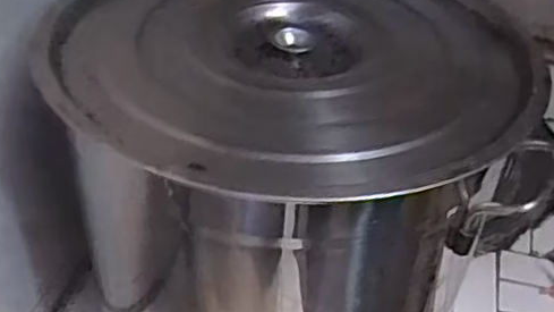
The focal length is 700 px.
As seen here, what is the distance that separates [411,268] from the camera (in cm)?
63.9

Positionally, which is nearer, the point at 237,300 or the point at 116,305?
the point at 237,300

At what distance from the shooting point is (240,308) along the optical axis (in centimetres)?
61.4

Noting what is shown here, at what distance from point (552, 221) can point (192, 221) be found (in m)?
0.710

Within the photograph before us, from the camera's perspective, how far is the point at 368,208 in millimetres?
592

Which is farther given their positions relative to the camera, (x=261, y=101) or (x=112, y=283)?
(x=112, y=283)

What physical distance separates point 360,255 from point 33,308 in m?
0.417

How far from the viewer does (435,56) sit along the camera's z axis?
0.594 metres

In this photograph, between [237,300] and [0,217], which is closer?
[237,300]

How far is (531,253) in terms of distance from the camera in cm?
101.2

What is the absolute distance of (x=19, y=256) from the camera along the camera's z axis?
75.9cm

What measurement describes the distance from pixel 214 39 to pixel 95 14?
0.115m

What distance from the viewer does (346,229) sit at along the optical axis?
0.600 m

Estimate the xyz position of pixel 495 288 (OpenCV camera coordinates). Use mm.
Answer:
(302, 184, 951)

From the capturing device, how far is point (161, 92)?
54.7 centimetres

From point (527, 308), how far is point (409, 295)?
1.137ft

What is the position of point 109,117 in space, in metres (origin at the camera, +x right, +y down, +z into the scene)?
(-0.126, -0.028, 0.533)

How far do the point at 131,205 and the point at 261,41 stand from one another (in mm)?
181

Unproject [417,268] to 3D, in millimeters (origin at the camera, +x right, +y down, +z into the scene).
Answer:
(130, 104, 638)

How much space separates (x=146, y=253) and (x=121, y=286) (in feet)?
0.211

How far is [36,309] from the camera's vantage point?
0.816m
